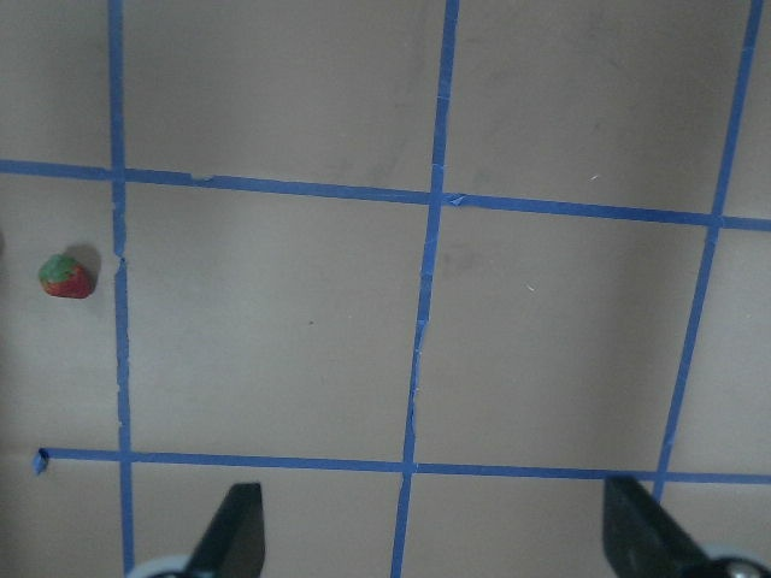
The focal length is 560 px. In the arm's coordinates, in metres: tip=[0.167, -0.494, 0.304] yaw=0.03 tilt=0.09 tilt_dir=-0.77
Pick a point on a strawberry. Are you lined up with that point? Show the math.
Strawberry: pixel (63, 276)
Spot straight below the gripper: (382, 299)
Offset right in the image ~ -0.233 m
Offset up in the image ~ 0.032 m
Image right, in the arm's axes = (cos(yaw), sin(yaw)) = (cos(0.03), sin(0.03)) = (1.000, 0.030)
Image up, in the arm's axes = (-sin(yaw), cos(yaw)) = (-0.030, 1.000)
Move = offset right * image right + offset up * image up = -0.233 * (1.000, 0.030) + 0.032 * (-0.030, 1.000) = (-0.234, 0.025) m
New position = tip + move = (0.167, -0.494) + (-0.234, 0.025) = (-0.067, -0.469) m
Length of the move = sqrt((-0.234)**2 + 0.025**2) = 0.235 m
Lined up (within 0.02 m)? 0.235 >= 0.02, so no
